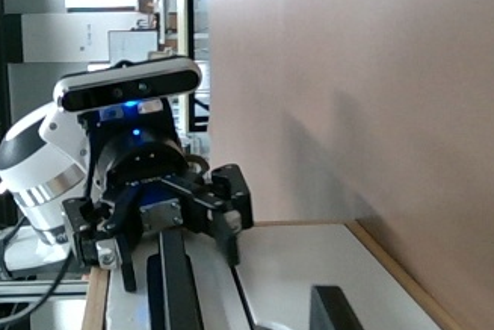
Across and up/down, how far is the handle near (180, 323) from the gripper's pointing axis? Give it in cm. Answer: right: 1, down: 6
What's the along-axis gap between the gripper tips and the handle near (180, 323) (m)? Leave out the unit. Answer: 0.08
